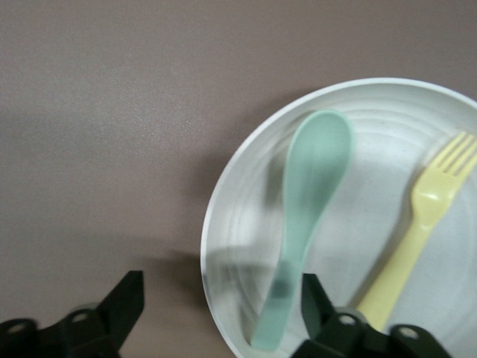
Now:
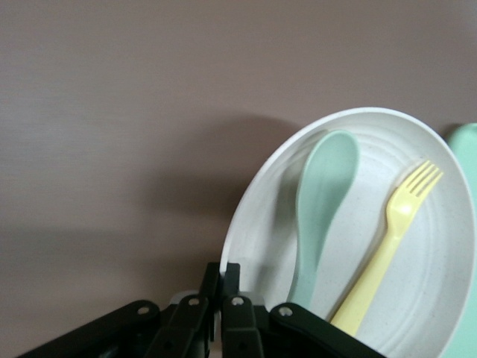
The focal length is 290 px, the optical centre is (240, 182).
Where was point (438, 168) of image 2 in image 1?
out of view
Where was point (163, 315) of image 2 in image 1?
on the gripper
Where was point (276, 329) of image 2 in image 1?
on the gripper
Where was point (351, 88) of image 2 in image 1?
out of view
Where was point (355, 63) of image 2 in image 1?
out of view
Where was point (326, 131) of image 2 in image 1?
moved
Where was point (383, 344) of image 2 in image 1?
out of view
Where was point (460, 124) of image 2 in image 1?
out of view
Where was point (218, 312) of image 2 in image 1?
on the gripper
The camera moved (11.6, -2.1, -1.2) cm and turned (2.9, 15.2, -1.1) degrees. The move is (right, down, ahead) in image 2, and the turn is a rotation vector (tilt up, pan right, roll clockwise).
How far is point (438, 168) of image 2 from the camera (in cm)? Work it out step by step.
Same point in image 1: out of view, so can't triangulate
Depth: about 21.1 cm
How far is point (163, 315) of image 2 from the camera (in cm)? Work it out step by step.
Same point in image 1: it moves with the camera, so can't triangulate
Depth: about 11.4 cm
